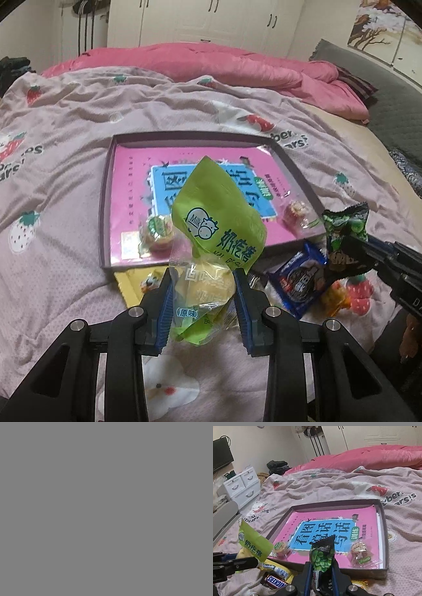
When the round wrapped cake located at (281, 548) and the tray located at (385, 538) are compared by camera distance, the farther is the round wrapped cake.
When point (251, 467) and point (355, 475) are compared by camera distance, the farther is point (251, 467).
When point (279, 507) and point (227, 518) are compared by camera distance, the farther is point (227, 518).
